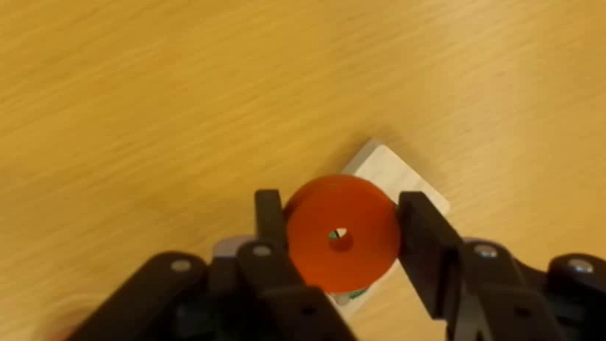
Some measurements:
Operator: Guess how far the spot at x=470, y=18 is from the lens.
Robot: 10.2 inches.
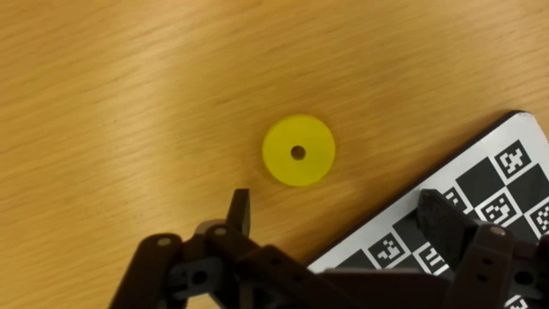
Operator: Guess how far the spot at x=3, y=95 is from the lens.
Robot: 6.3 inches.
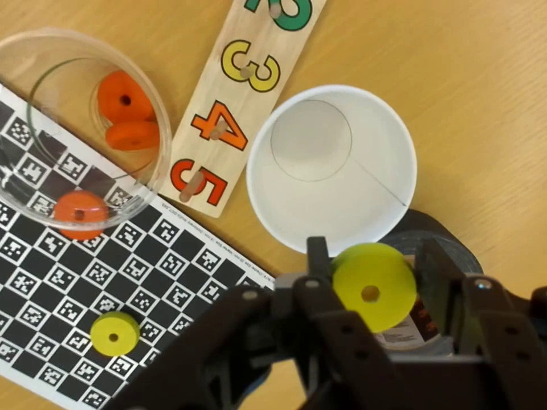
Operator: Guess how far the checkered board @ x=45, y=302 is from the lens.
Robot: 13.2 inches.
